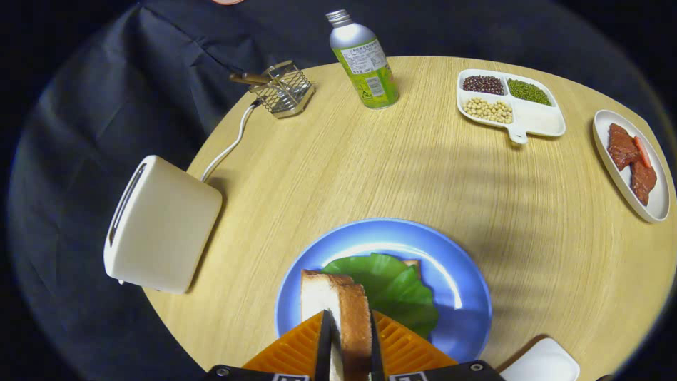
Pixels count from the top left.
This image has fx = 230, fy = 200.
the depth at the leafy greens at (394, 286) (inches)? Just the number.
7.0

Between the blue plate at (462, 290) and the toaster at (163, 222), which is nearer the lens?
blue plate

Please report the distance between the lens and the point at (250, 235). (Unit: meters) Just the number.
0.320

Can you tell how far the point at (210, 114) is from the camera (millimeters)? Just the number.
880

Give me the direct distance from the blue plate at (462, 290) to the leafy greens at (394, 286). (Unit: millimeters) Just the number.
60

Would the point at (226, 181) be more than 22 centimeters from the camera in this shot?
Yes.

